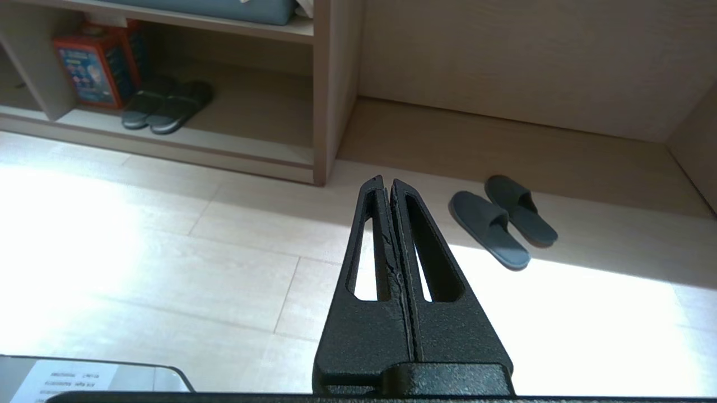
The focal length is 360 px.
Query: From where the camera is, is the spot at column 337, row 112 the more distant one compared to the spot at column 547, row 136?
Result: Nope
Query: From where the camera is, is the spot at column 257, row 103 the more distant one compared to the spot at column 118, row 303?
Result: Yep
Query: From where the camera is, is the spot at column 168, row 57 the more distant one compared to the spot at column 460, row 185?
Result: Yep
